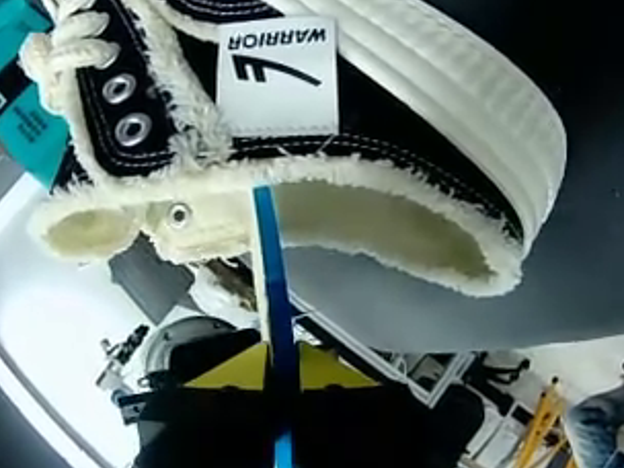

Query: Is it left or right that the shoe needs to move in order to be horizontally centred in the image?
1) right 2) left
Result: 2
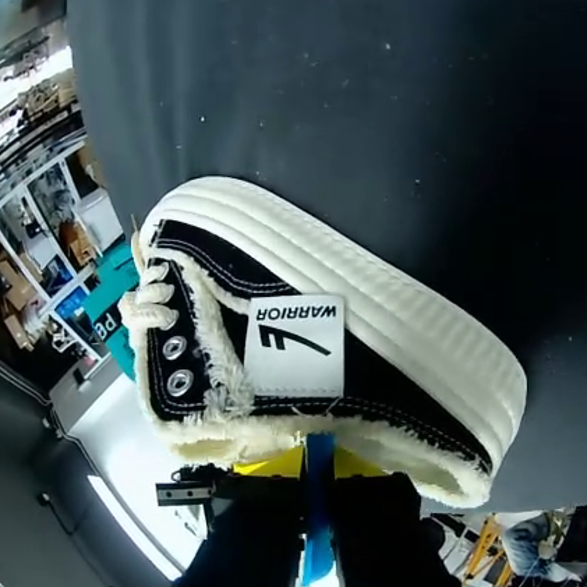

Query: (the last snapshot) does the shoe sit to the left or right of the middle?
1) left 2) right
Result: 2
